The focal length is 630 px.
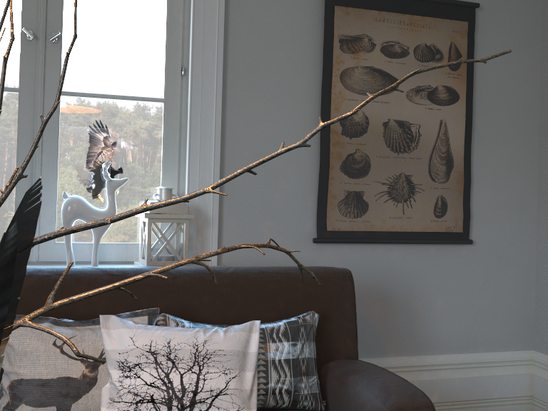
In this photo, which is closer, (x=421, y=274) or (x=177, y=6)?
(x=177, y=6)

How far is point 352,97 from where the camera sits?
2.78m

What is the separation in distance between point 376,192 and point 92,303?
140cm

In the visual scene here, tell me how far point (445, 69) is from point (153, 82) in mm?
1330

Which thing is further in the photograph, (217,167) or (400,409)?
(217,167)

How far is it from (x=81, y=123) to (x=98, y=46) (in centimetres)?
32

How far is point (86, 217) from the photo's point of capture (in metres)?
2.34

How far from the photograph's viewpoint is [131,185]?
261 centimetres

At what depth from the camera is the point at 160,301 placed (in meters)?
1.99

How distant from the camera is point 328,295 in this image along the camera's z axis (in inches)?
84.8

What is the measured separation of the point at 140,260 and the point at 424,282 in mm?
1308

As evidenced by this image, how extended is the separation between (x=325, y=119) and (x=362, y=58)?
322 mm

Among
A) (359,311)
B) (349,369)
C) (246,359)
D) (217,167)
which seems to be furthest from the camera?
(359,311)

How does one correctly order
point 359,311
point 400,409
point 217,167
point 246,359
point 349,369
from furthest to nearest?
point 359,311 → point 217,167 → point 349,369 → point 246,359 → point 400,409

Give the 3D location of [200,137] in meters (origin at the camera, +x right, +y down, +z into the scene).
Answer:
(-0.30, -0.28, 2.62)

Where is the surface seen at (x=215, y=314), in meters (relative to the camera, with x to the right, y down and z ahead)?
(-0.19, 0.35, 2.03)

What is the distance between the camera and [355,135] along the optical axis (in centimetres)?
279

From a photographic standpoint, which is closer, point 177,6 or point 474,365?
point 177,6

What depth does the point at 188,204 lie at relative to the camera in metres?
2.62

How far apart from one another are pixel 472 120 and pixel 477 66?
0.86ft

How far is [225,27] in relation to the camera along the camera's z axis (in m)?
2.66

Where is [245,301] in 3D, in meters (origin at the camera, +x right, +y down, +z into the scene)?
(-0.09, 0.31, 2.07)

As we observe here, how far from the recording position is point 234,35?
267 centimetres
